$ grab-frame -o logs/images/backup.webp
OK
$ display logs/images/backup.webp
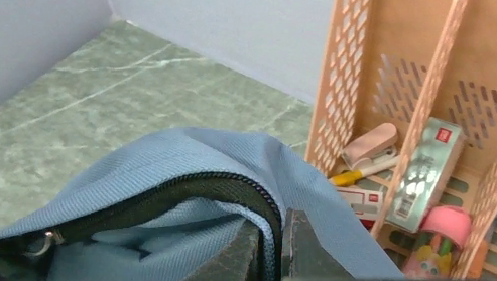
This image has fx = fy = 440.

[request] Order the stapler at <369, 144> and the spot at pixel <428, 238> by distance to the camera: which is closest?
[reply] The spot at pixel <428, 238> is closest.
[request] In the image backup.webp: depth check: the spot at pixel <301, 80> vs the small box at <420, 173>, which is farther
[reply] The more distant is the spot at pixel <301, 80>.
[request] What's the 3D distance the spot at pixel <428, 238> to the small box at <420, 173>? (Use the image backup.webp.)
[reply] Around 6.2 centimetres, point to point.
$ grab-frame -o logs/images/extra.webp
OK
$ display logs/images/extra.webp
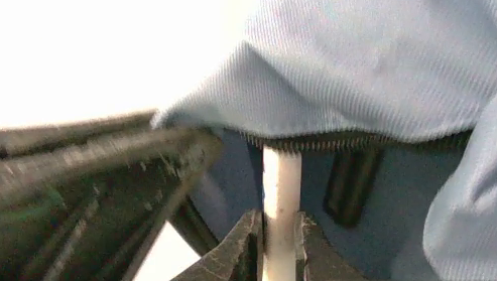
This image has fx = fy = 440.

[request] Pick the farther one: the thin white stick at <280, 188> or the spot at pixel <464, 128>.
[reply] The thin white stick at <280, 188> is further.
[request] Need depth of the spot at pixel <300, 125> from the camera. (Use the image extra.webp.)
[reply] Around 13.1 centimetres.
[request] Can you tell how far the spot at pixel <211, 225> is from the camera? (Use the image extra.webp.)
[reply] That's 16.6 centimetres.
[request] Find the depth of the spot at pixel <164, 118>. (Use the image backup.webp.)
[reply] About 59.8 centimetres.
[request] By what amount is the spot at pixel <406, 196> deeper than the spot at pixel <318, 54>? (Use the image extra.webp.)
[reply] My estimate is 7.5 centimetres.
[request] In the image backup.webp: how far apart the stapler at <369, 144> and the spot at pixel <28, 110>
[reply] approx 46.0 centimetres
